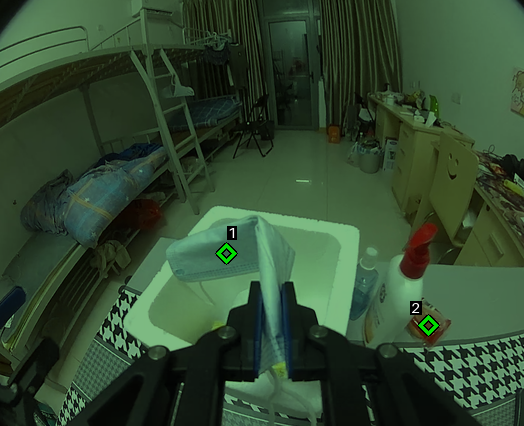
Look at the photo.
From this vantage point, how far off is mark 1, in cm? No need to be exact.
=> 16 cm
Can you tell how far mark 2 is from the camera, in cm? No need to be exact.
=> 23 cm
